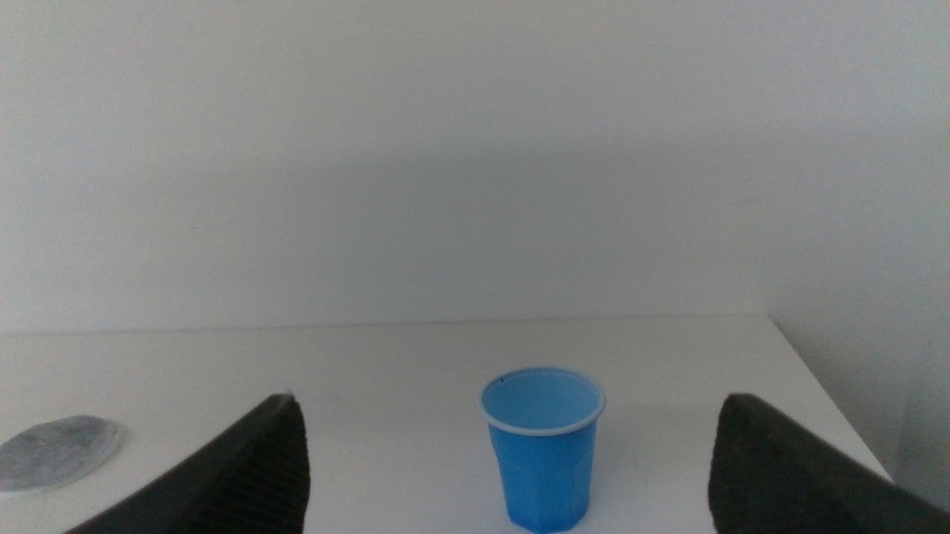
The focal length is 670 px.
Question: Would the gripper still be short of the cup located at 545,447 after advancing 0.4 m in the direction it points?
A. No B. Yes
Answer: A

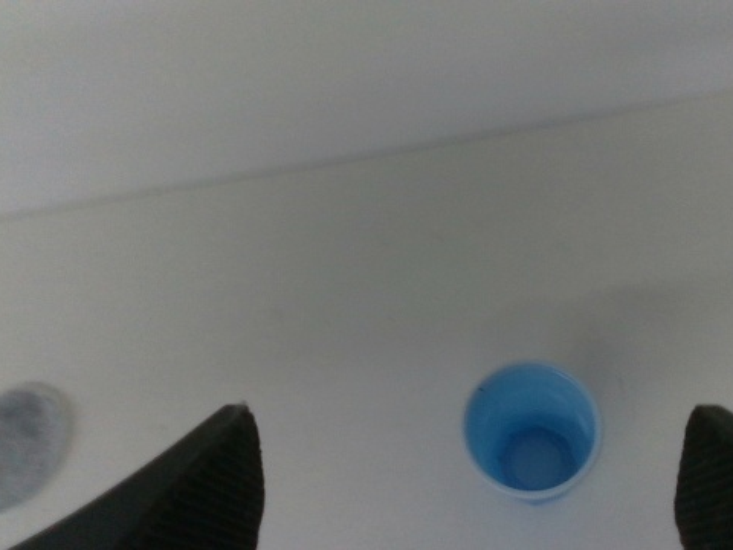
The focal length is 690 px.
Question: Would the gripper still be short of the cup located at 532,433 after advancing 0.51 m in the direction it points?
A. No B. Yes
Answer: A

